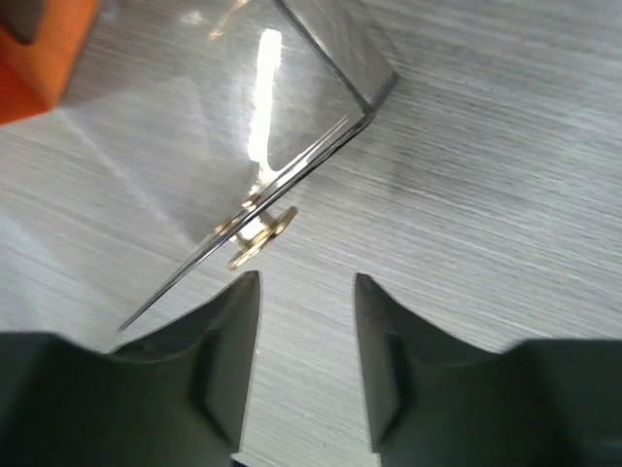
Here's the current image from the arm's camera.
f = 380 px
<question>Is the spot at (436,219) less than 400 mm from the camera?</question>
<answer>Yes.</answer>
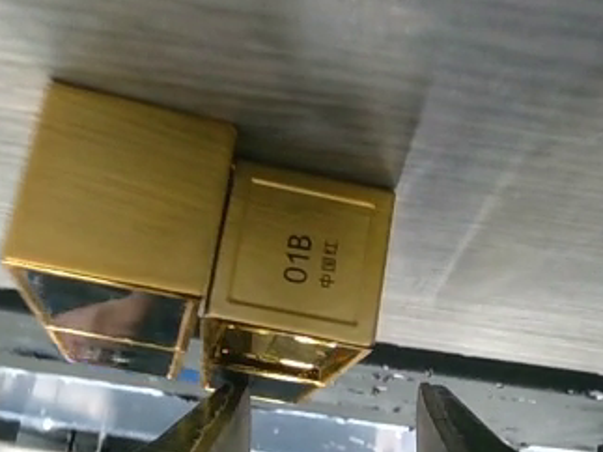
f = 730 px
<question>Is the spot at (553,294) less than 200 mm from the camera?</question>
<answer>Yes.</answer>
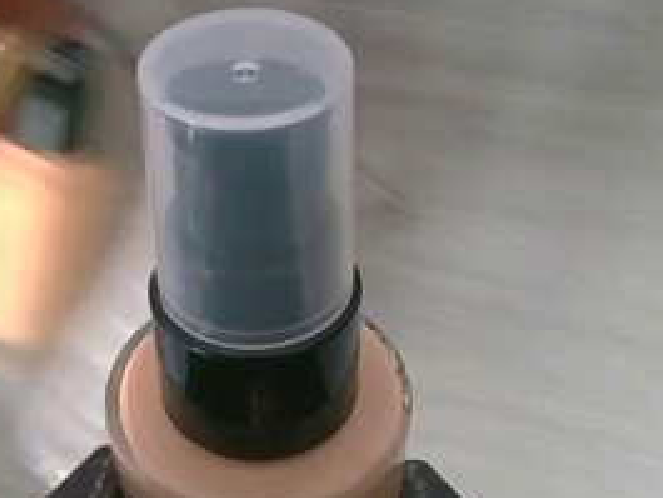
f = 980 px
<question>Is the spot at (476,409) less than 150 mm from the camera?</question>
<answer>No.</answer>
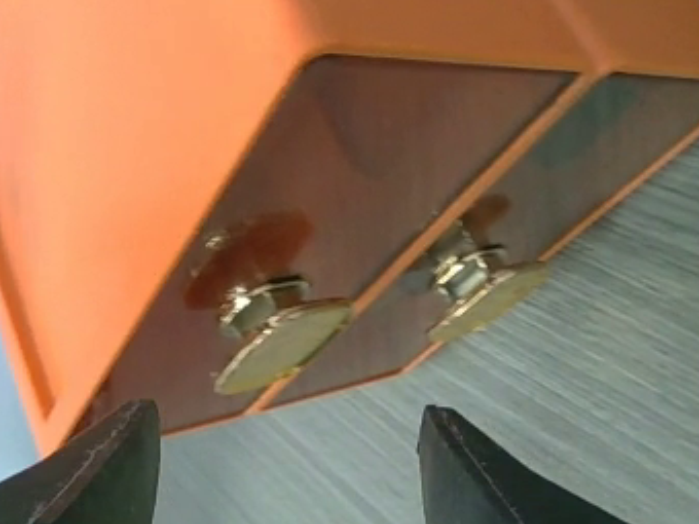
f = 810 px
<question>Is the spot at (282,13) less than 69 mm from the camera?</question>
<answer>No.</answer>
